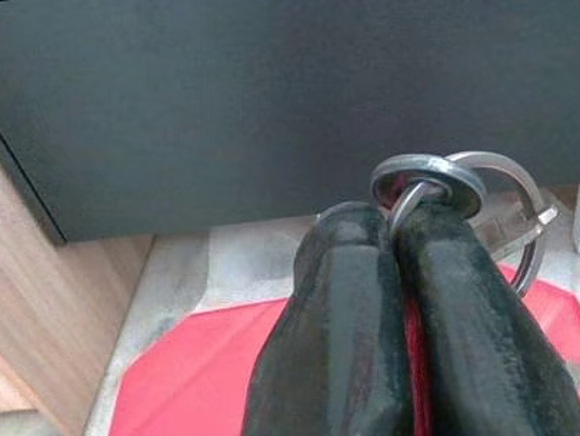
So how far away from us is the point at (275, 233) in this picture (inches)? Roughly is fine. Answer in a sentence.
The distance from the camera to the point at (275, 233) is 42 inches.
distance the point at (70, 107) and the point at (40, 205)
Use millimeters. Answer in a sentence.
Measured in 3D, the distance from the point at (70, 107) to the point at (40, 205) is 160 millimeters.
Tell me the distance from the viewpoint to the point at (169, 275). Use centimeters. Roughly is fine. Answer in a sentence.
The distance between the lens and the point at (169, 275) is 105 centimeters.
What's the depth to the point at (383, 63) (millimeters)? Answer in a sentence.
Seen from the camera, the point at (383, 63) lies at a depth of 605 millimeters.
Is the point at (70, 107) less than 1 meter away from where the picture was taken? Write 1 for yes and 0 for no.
1
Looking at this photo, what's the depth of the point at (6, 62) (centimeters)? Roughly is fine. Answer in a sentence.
The point at (6, 62) lies at roughly 64 centimeters from the camera.
